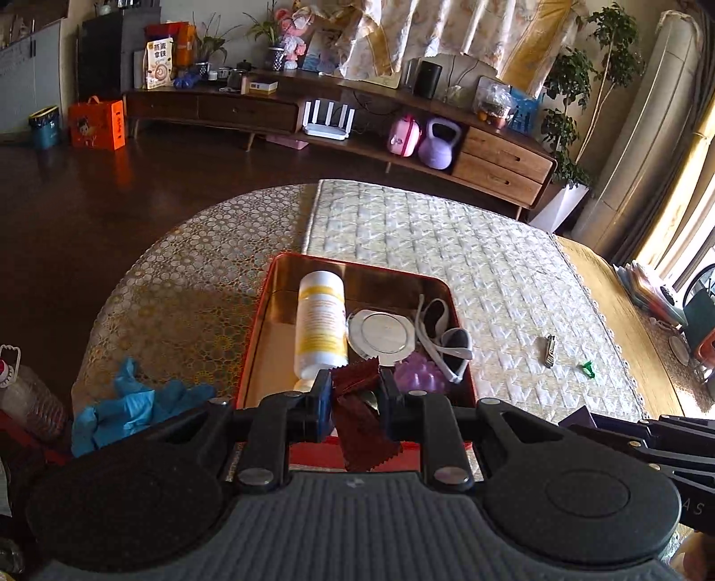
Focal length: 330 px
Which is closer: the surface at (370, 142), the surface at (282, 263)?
the surface at (282, 263)
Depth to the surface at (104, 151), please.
148cm
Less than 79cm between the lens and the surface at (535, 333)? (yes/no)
yes
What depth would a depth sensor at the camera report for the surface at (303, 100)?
149cm
